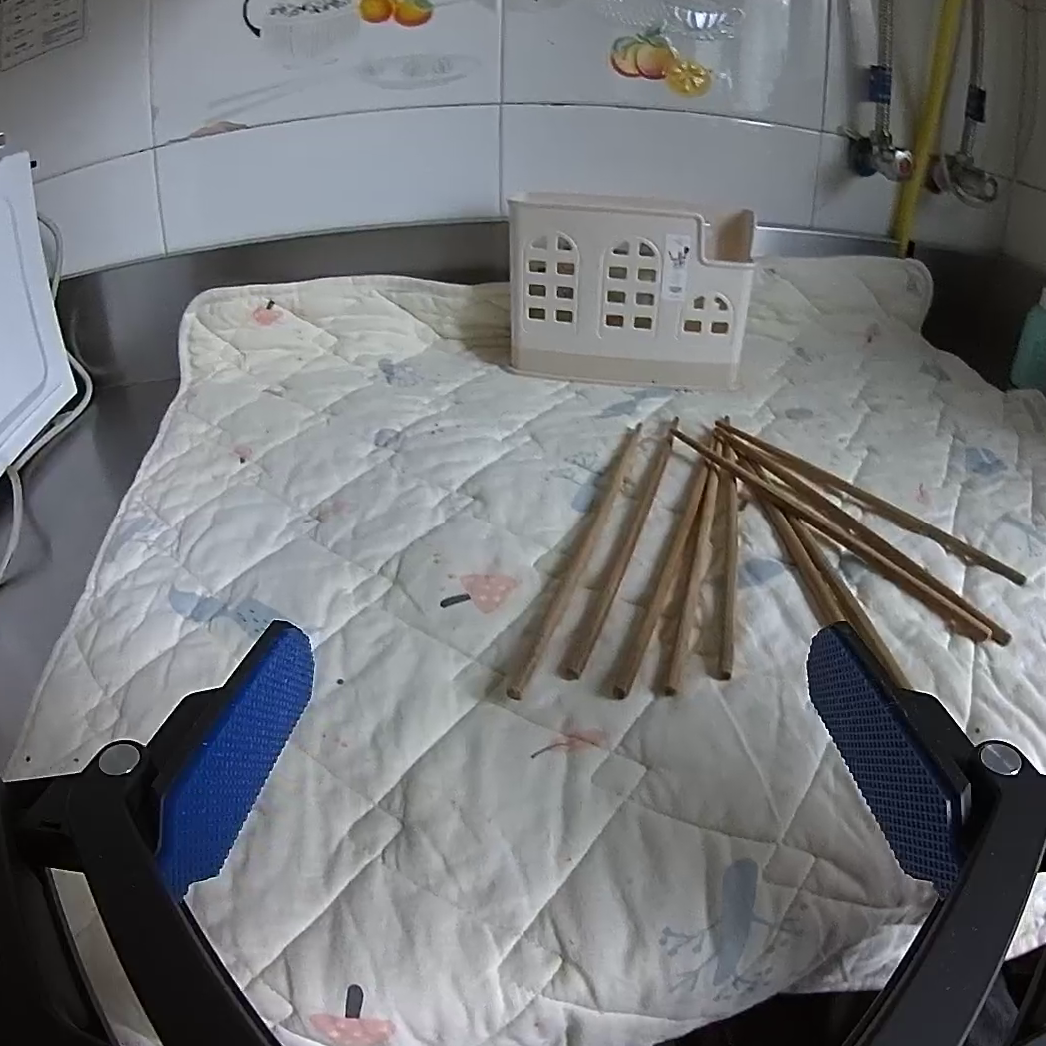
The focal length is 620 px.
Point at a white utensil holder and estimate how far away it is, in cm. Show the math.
Position in the image: (623, 293)
Opposite edges: (510, 283), (750, 298)
Size in the image = √((750 - 510)² + (298 - 283)²) = 240 px
Actual size ≈ 18.8 cm
Distance from the camera = focal length × actual size / size in the image = 620 × 18.8 / 240 = 48.6 cm
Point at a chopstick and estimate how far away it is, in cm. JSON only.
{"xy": [623, 460], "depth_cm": 38.5}
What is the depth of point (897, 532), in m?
0.333
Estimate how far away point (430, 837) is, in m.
0.182
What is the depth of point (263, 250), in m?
0.493
